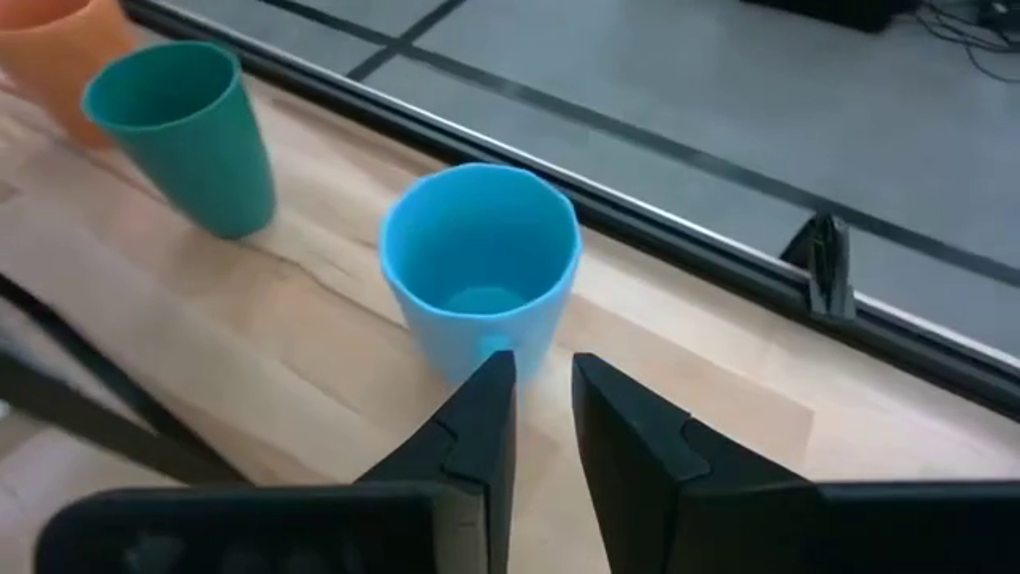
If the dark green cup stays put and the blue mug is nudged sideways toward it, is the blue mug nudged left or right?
left

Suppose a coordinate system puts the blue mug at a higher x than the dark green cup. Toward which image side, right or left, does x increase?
right

